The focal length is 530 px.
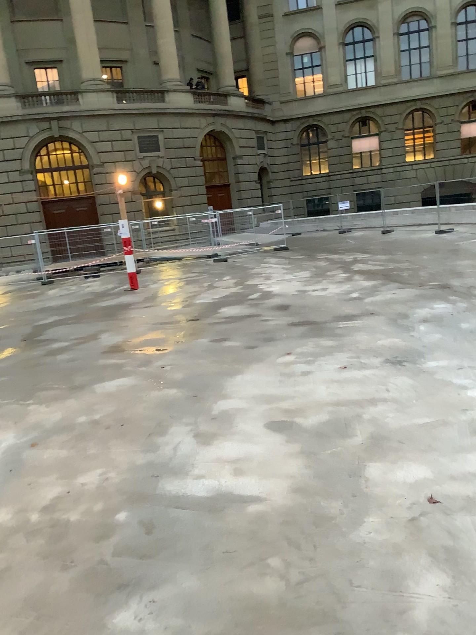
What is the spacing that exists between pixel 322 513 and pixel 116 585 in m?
1.22

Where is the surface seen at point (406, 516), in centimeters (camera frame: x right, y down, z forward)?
(97, 117, 299)

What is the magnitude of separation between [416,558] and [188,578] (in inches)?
46.4

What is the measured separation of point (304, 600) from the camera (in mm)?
2502

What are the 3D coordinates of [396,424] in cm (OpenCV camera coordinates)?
(124, 88, 407)

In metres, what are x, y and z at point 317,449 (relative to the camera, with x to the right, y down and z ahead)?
(0.59, 1.02, 3.87)

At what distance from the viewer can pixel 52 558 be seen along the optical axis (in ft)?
9.98

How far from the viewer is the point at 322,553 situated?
2807 millimetres

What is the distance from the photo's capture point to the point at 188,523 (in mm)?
3205

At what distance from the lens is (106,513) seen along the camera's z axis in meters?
3.41

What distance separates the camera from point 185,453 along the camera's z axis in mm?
4062

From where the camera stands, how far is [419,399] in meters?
4.44

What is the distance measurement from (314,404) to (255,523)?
1673 mm

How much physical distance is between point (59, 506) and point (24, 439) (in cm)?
129

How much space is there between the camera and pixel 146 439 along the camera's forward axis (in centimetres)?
439

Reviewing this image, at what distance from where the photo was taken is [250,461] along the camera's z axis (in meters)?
3.83
